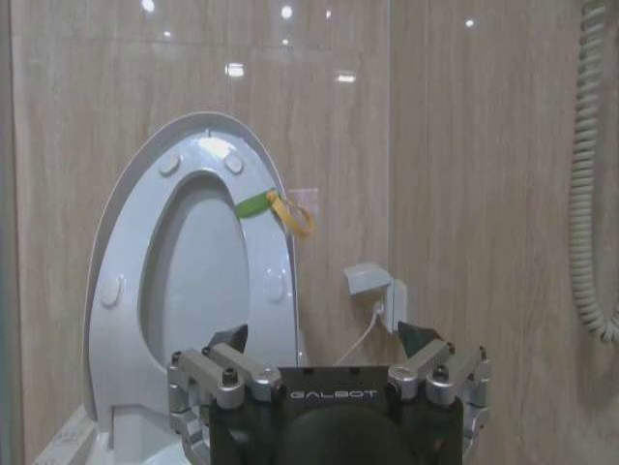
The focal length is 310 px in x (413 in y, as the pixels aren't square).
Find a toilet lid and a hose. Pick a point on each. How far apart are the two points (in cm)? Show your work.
Toilet lid: at (181, 271), depth ≈ 63.2 cm
Hose: at (604, 326), depth ≈ 29.1 cm
Gap across the image ≈ 54.1 cm
Depth gap = 63.2 − 29.1 = 34.1 cm
Distance = √(gap across the image² + depth gap²) = √(54.1² + 34.1²) = 64.0 cm
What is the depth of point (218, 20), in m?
0.884
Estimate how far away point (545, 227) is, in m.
0.390
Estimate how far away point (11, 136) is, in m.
0.859
